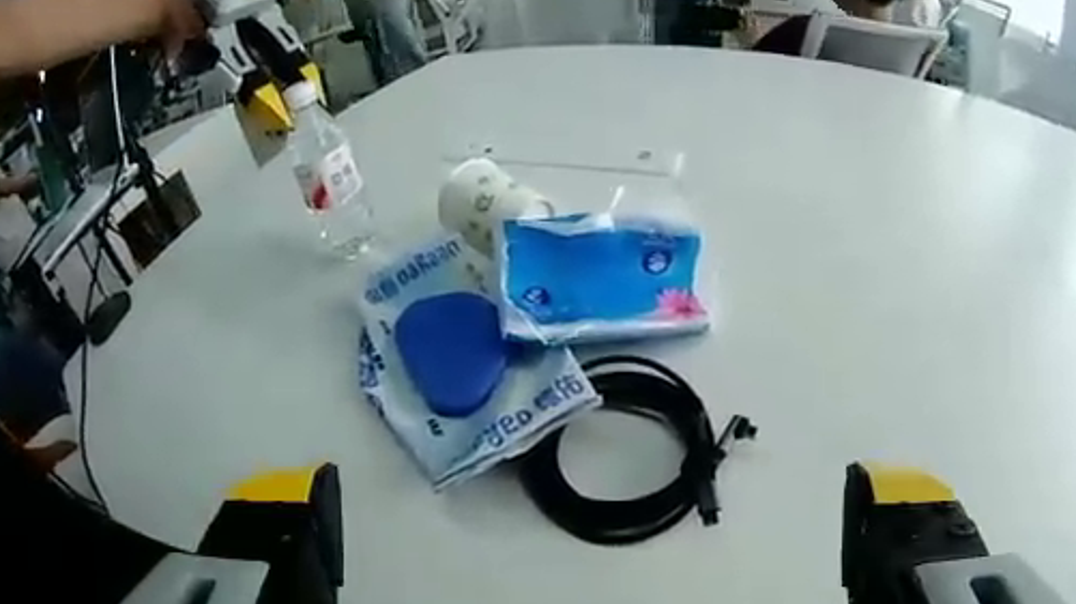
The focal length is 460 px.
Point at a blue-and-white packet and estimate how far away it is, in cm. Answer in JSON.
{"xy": [516, 415], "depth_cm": 25.6}
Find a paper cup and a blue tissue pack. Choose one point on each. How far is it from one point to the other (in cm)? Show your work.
Paper cup: pixel (480, 200), depth ≈ 37.7 cm
Blue tissue pack: pixel (598, 276), depth ≈ 31.2 cm
Offset in the image plane ≈ 11.5 cm
Depth offset = 37.7 - 31.2 = 6.5 cm
Distance = √(offset in the image plane² + depth offset²) = √(11.5² + 6.5²) = 13.2 cm
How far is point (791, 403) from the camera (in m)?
0.269
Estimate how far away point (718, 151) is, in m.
0.542
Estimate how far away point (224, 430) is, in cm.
28.0
